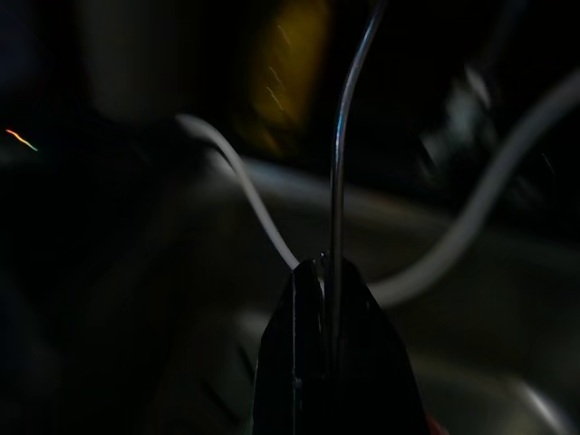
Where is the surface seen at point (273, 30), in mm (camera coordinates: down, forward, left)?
(-187, 376, 21)

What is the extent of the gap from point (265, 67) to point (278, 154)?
0.095 meters

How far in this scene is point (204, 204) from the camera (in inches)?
14.29

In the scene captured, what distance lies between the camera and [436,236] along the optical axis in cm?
39.1

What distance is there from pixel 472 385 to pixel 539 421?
0.075 m

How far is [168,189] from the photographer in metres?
0.321

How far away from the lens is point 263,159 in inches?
15.67

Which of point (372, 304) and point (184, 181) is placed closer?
point (372, 304)

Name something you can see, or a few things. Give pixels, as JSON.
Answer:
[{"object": "handle", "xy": [337, 163]}]

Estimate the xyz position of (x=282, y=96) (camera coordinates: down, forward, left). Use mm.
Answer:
(-126, 403, 12)

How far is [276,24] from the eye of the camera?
1.223 feet

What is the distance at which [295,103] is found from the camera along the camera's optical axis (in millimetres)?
405

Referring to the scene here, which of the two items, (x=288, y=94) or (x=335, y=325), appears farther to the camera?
(x=288, y=94)

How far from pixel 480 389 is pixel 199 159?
1.386 feet

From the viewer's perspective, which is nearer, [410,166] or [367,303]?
[367,303]

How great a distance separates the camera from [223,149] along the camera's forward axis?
379 millimetres

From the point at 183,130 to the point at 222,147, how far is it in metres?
0.048

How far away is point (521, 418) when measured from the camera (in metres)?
0.419
